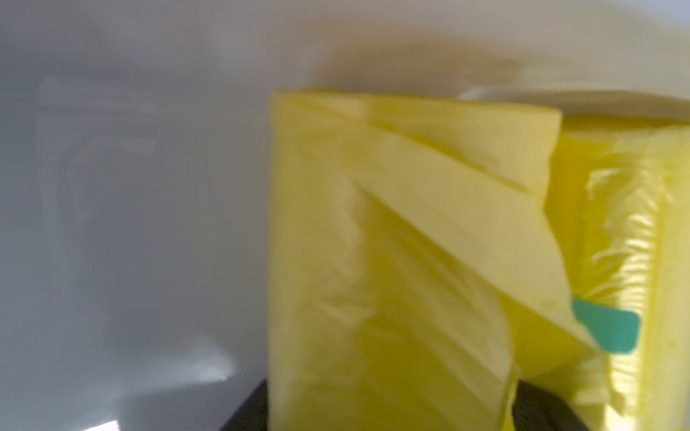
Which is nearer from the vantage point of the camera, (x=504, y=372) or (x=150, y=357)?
(x=504, y=372)

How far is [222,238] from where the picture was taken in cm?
8.8

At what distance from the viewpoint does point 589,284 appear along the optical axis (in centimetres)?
7.6

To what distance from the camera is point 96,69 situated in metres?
0.074

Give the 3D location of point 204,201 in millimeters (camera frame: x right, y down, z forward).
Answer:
(-28, -3, 84)

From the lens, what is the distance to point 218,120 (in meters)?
0.081

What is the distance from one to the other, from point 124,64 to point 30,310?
4.7 cm

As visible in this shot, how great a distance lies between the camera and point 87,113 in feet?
0.246

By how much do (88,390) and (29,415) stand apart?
10 millimetres

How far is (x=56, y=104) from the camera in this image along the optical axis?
0.074 metres

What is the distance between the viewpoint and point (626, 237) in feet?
0.245

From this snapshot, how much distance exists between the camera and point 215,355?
96mm

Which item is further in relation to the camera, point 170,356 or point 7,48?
point 170,356

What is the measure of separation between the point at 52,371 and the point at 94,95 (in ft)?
0.170

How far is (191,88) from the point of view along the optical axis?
0.078 m

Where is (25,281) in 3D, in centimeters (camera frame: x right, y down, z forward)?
(-5.8, 1.1, 8.0)

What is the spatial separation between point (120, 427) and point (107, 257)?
37 mm

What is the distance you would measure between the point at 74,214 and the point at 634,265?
0.369 ft

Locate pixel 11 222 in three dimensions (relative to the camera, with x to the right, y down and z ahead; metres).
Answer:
(-0.058, 0.001, 0.077)
